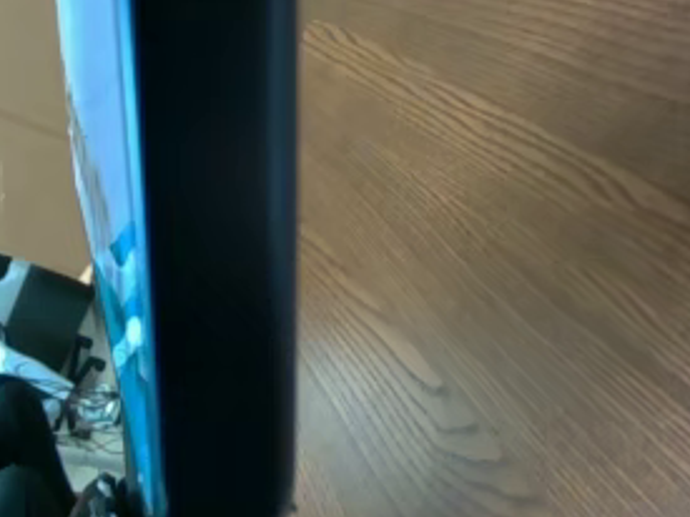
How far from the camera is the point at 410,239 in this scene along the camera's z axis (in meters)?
0.601

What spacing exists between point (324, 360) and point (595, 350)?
0.247 m

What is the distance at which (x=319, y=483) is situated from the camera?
1.980ft

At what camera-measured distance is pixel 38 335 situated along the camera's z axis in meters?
3.587

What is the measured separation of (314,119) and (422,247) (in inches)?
9.79

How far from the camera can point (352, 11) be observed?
787 mm

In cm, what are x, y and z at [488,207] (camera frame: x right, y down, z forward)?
(8.7, -3.3, 54.3)

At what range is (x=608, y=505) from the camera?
0.412 m

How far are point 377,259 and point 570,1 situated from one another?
21.8 centimetres

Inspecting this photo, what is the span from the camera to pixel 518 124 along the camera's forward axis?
0.543m

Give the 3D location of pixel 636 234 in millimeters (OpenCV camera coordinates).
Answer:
(142, -13, 445)

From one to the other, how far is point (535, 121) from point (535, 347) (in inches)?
5.66

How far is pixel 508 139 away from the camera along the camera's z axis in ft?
1.790

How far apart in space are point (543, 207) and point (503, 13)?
0.164 metres

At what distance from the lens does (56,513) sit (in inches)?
68.28

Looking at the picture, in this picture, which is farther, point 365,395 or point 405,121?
point 405,121

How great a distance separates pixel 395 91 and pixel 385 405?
0.258m

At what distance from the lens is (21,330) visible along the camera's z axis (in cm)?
356.0

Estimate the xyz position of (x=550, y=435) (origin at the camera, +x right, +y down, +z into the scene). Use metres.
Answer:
(0.102, 0.090, 0.450)
